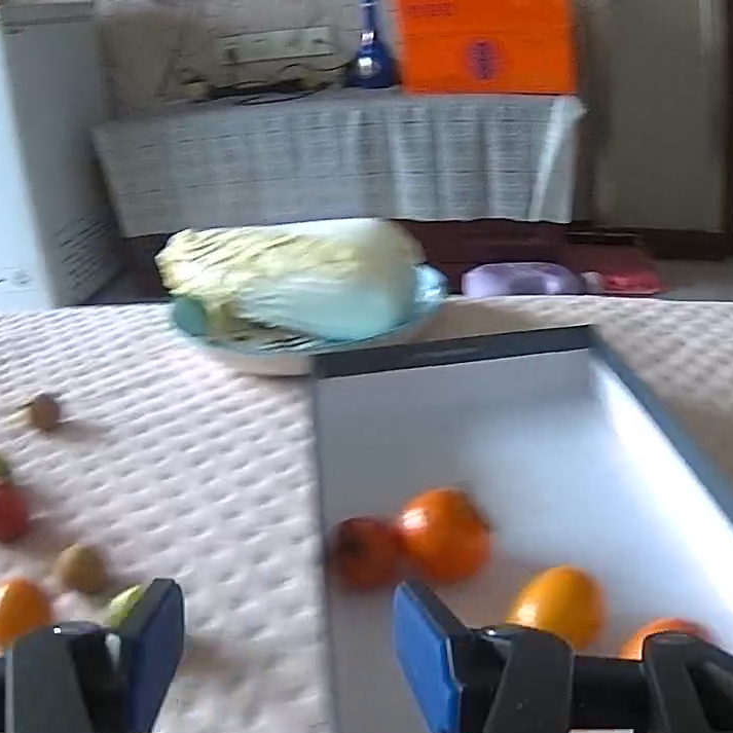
Prompt: What's the distance from my viewpoint to the cabbage at [292, 282]? Round it.
Response: It's 52cm away.

Prompt: Measure the width of the dark red fruit at [364, 552] from the image. Round it.
Response: Roughly 3cm.

Prompt: Say how far the grey tray at [719, 492] is from the blue plate at [431, 292]. Round it.
Response: Roughly 29cm.

